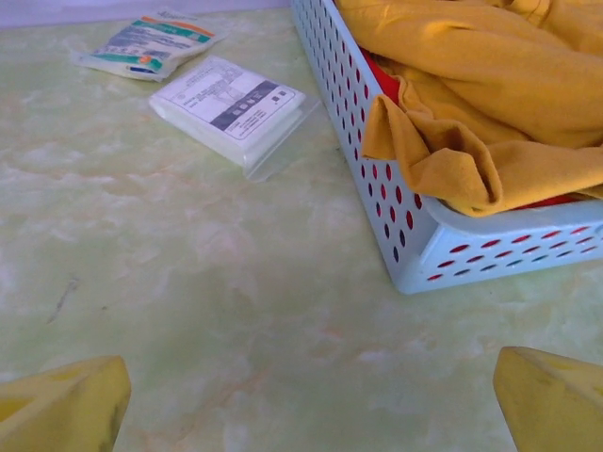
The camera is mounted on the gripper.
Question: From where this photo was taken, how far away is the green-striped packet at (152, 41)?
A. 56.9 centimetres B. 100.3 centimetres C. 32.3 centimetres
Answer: C

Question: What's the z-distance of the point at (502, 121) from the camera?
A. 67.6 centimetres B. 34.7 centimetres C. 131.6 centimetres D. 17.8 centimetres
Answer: D

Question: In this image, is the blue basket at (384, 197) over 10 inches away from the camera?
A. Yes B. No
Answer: B

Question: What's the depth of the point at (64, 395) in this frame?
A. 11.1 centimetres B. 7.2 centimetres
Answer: B

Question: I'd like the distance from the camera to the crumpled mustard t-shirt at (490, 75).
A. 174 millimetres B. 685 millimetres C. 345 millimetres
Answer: A

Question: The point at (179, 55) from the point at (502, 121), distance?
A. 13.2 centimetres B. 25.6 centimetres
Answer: B

